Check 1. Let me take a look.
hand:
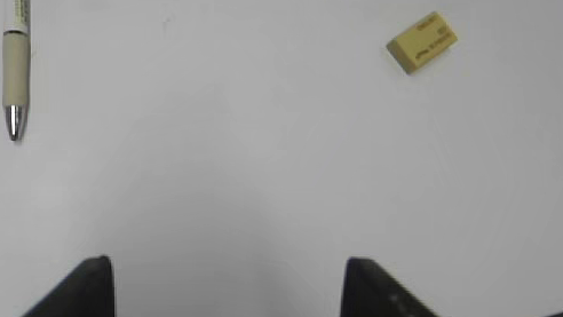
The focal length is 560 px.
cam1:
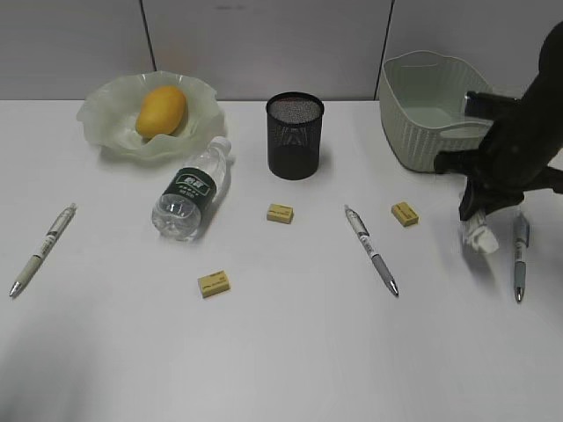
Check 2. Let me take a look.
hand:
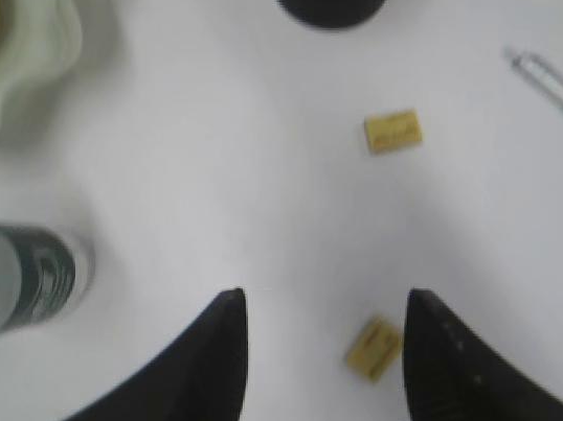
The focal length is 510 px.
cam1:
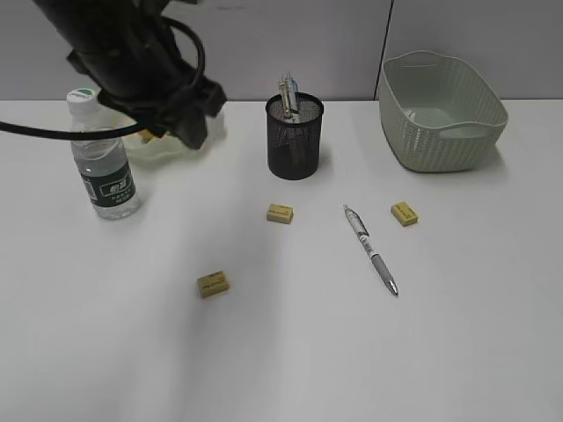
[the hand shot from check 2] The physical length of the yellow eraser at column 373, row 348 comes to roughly 1.3 in.
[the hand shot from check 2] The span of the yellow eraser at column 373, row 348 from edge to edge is 0.9 in.
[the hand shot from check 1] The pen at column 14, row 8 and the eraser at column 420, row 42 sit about 8.5 in from each other.
